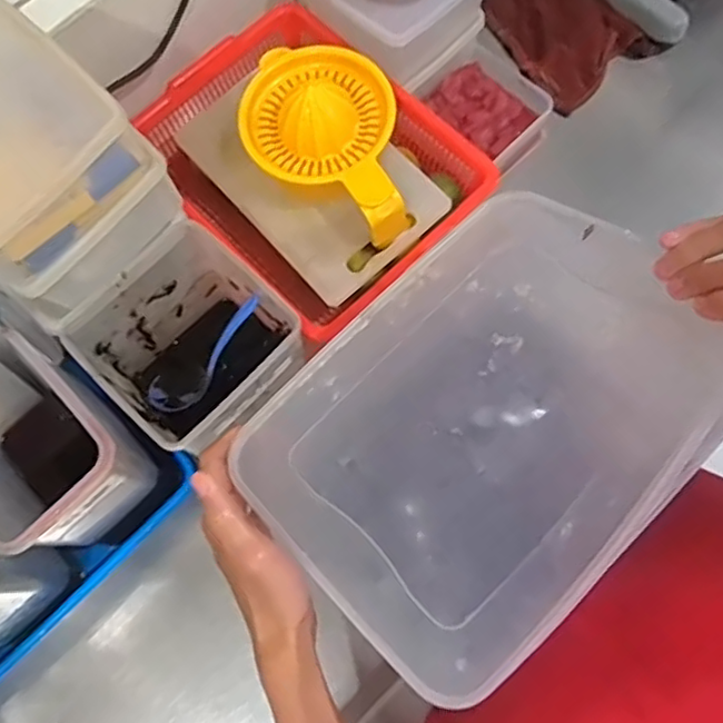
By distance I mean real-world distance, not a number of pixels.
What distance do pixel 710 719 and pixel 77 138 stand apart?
0.441 meters

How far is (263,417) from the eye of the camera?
44.8 centimetres

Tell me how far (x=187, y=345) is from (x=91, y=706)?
0.323 m

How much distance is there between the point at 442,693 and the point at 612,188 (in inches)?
31.18

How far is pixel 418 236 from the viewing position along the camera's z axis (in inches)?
24.55

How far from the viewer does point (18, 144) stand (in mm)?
423

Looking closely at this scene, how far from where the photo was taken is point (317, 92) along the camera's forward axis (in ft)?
1.842

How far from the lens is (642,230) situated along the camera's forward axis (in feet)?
3.208

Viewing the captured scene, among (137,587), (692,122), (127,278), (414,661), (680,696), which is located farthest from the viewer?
(692,122)

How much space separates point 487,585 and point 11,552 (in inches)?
12.06

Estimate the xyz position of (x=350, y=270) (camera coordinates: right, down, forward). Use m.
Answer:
(-0.010, -0.082, 0.614)

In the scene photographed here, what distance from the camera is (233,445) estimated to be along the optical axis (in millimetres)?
441

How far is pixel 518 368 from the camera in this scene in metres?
0.424

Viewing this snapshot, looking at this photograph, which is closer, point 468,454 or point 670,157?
point 468,454

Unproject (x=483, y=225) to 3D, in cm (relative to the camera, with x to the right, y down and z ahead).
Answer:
(8.4, -9.4, 46.7)

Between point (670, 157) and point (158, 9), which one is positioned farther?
point (670, 157)

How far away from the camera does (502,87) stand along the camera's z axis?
0.696 m

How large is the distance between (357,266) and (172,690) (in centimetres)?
40.5

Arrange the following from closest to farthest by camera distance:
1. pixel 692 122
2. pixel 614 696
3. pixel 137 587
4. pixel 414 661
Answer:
1. pixel 614 696
2. pixel 414 661
3. pixel 137 587
4. pixel 692 122

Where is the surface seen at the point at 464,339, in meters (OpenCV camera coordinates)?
(0.068, -0.014, 0.446)

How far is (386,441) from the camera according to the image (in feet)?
1.414

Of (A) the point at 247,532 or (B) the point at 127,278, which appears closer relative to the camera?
(A) the point at 247,532

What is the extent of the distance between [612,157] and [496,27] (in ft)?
0.908
